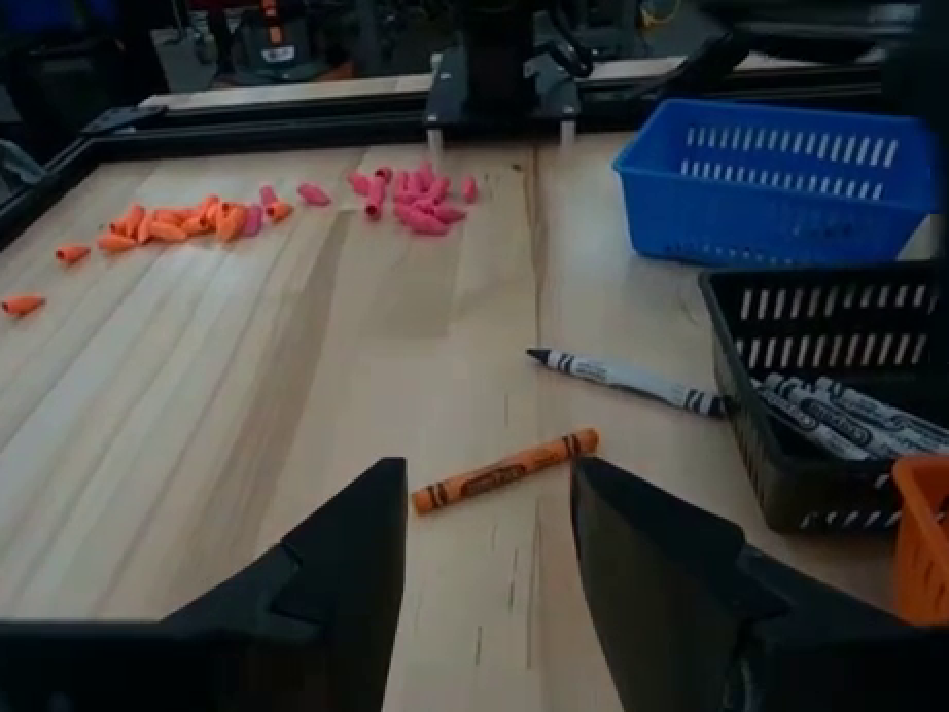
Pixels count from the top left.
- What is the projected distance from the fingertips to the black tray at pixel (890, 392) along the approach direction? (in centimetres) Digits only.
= 17.2
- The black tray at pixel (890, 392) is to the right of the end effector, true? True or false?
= true
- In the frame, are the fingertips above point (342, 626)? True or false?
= true
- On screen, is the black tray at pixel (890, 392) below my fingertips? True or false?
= false
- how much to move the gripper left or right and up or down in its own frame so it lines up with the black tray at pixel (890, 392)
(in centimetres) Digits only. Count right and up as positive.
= (18.4, -4.9)
